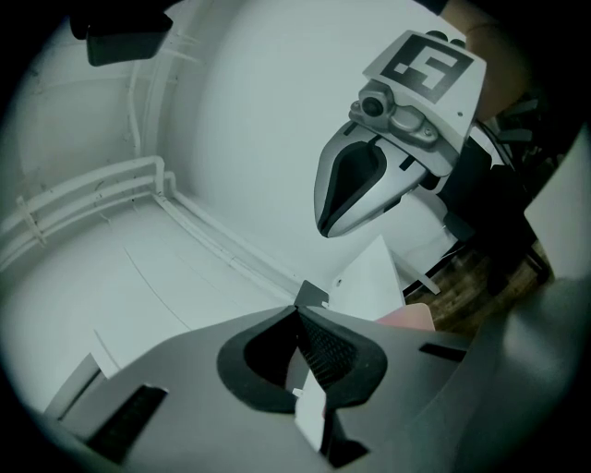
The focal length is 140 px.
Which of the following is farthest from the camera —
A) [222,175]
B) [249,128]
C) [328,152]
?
[222,175]

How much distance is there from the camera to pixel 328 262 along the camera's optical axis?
1175 mm

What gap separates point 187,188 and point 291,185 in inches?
53.89

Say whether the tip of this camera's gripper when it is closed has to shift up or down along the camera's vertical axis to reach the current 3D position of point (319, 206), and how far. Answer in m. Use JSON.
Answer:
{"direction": "up", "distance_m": 0.083}

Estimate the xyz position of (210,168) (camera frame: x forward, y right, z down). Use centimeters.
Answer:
(120.9, -87.5, -72.3)

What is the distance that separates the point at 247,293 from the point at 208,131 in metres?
1.567

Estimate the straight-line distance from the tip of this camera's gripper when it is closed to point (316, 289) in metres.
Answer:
1.022

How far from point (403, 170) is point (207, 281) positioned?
1104 mm

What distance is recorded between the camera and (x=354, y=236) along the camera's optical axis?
1.033 m

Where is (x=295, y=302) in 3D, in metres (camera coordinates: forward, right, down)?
(0.893, -0.003, 0.431)

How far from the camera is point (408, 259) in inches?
38.23

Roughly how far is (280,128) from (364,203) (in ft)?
3.755

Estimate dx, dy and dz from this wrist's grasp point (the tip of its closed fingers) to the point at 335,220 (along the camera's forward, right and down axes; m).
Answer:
(0.003, 0.025, -0.069)

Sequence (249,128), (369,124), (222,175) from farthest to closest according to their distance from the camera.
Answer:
(222,175) → (249,128) → (369,124)

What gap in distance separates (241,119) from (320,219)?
4.523 ft

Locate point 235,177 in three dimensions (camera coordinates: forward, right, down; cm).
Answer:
(115.5, -54.3, -55.9)

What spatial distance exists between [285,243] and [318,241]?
28.7cm

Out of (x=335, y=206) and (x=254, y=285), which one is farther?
(x=254, y=285)

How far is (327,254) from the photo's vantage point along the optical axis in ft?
3.770

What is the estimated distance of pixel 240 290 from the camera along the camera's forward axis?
37.14 inches

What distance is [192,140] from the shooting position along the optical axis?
3.743ft

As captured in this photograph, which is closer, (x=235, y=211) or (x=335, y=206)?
(x=335, y=206)

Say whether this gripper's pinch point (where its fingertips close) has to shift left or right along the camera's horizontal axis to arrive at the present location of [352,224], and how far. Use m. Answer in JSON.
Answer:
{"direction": "right", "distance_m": 0.037}

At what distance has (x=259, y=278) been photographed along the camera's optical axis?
98.6 cm

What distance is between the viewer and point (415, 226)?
0.870 meters

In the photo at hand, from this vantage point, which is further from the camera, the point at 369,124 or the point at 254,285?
the point at 254,285

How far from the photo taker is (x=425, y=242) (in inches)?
34.79
